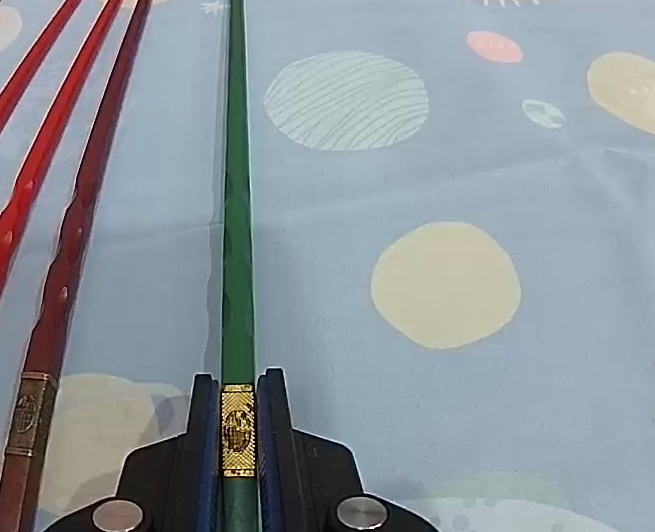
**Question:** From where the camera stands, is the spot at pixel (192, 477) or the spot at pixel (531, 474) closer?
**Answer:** The spot at pixel (192, 477), I think.

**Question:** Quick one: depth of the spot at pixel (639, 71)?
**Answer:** 19.3 centimetres.

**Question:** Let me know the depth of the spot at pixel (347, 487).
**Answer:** Approximately 8.5 centimetres.

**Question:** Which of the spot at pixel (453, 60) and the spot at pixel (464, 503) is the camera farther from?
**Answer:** Farther: the spot at pixel (453, 60)

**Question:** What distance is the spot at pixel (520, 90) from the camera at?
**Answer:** Depth: 18.4 centimetres.

